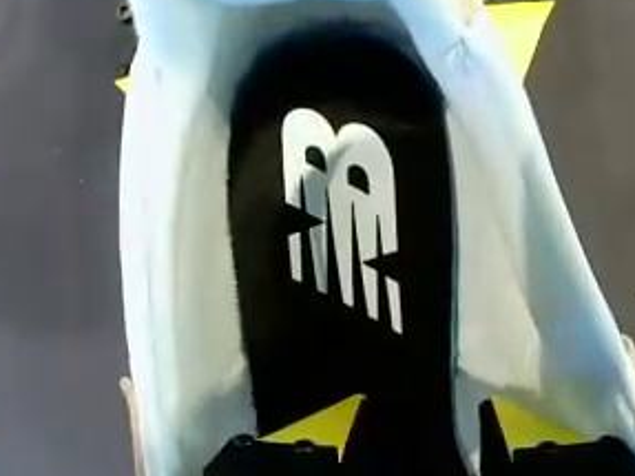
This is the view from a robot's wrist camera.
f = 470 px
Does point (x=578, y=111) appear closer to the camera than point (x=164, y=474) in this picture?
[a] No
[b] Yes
a
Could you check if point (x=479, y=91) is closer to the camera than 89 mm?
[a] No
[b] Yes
b
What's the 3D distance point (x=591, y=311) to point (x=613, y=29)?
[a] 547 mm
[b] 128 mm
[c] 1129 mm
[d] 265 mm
b
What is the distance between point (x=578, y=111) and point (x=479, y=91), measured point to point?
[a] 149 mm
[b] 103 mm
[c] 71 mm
b
